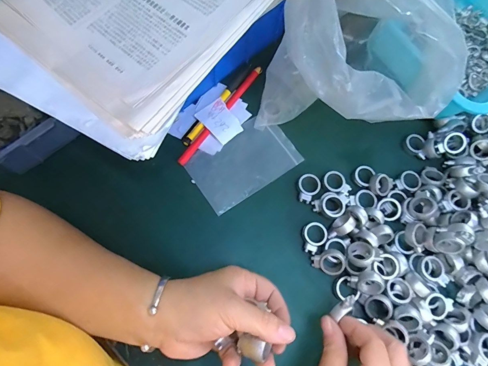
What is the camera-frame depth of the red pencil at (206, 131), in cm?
37.8
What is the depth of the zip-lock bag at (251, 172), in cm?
36.3
